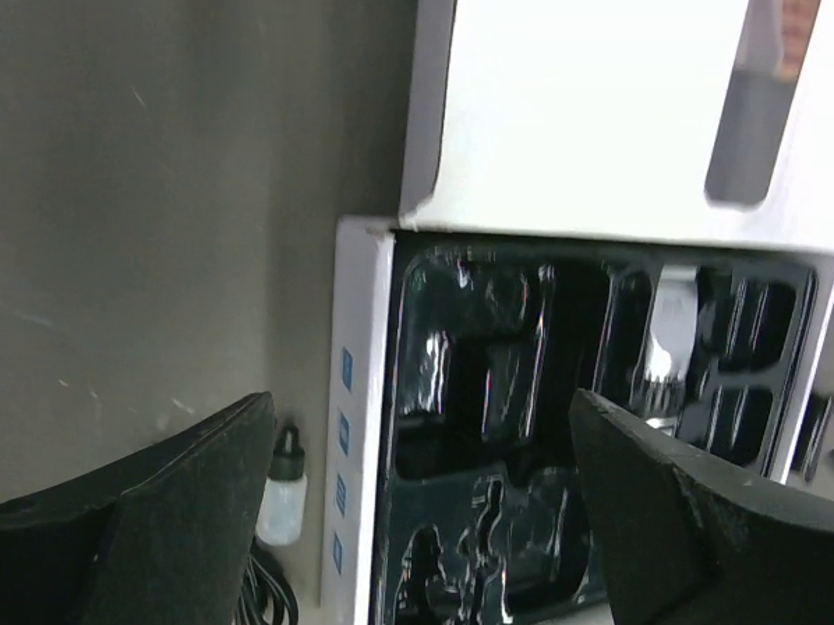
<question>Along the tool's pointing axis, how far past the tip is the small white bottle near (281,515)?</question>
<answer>The small white bottle near (281,515) is 1.4 centimeters ahead.</answer>
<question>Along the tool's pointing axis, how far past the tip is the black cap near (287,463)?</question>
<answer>The black cap near (287,463) is 3.1 centimeters ahead.</answer>
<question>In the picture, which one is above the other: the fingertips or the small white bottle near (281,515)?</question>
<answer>The fingertips appear above the small white bottle near (281,515) in the picture.</answer>
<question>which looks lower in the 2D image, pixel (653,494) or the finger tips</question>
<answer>In the 2D image, pixel (653,494) appears lower than the finger tips.</answer>
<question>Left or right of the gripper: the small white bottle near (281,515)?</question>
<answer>Confirmed: left.</answer>
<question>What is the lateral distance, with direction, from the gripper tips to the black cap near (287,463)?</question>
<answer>5.9 centimeters left, approximately.</answer>
